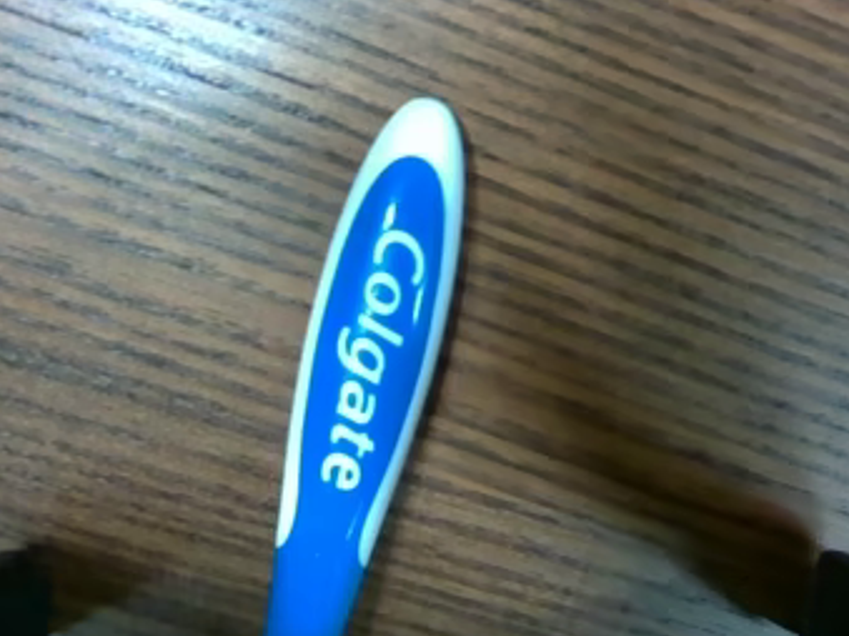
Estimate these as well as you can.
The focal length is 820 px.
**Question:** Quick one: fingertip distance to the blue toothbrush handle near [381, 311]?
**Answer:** The blue toothbrush handle near [381, 311] is 37 millimeters away.

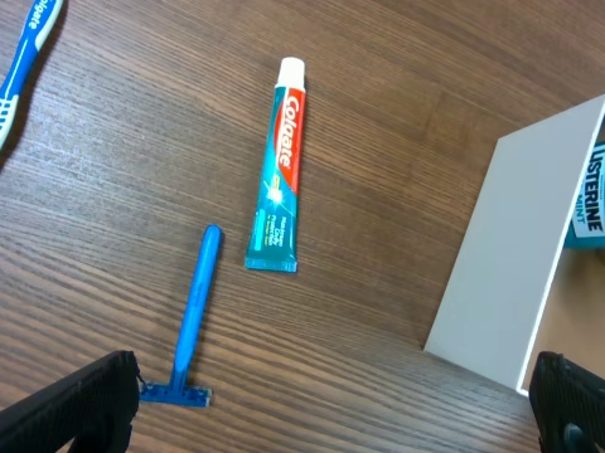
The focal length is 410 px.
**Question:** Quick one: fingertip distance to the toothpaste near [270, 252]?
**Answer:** The toothpaste near [270, 252] is 181 millimeters away.

